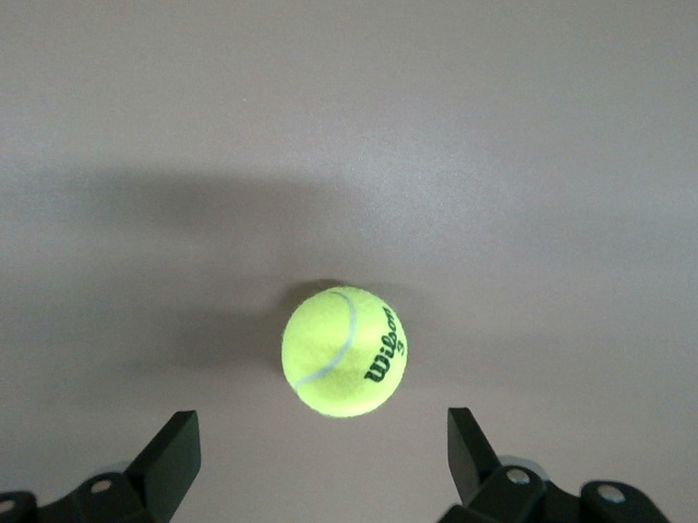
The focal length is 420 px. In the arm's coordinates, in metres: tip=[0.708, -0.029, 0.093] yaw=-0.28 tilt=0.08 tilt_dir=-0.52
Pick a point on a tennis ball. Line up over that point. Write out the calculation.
Tennis ball: pixel (345, 342)
Spot straight below the gripper: (322, 373)
Error right in the image ~ 0.011 m
Error up in the image ~ 0.016 m
Image right, in the arm's axes = (cos(yaw), sin(yaw)) = (cos(-0.28), sin(-0.28)) = (0.961, -0.276)
Image up, in the arm's axes = (-sin(yaw), cos(yaw)) = (0.276, 0.961)
Move = error right * image right + error up * image up = 0.011 * (0.961, -0.276) + 0.016 * (0.276, 0.961) = (0.015, 0.012) m
New position = tip + move = (0.708, -0.029) + (0.015, 0.012) = (0.723, -0.017) m
Distance to move = sqrt(0.015**2 + 0.012**2) = 0.019 m
Lined up before moving (within 0.02 m)? 0.019 < 0.02, so yes
